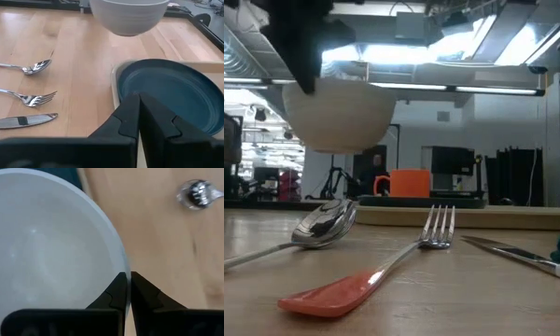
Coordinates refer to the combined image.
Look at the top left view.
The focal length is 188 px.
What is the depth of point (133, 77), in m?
0.376
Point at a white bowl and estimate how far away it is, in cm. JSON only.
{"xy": [130, 6], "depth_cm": 28.1}
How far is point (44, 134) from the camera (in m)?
0.273
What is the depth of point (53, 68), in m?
0.401
